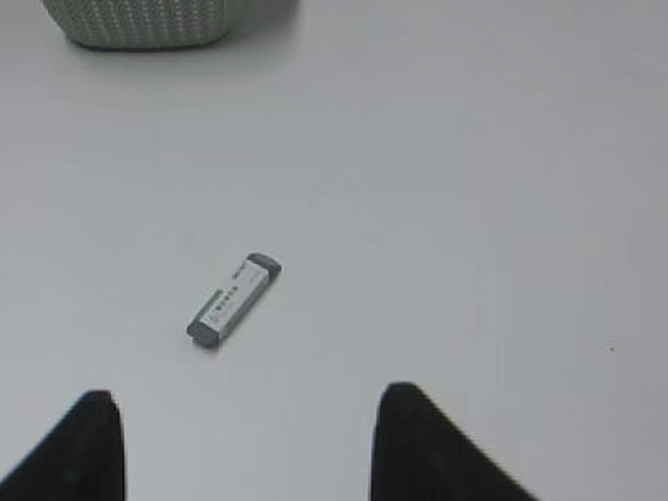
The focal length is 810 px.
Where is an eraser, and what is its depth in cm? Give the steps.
Pixel: (231, 302)
Endpoints: (196, 343), (268, 257)
Apparent size = √((268 - 196)² + (343 - 257)²) = 112 px
Actual size ≈ 6.0 cm
Depth = focal length × actual size / apparent size = 810 × 6.0 / 112 = 43.4 cm
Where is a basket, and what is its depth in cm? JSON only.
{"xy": [176, 0], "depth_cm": 49.3}
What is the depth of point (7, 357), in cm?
40.5
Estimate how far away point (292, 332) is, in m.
0.41
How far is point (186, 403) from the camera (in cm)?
38.5
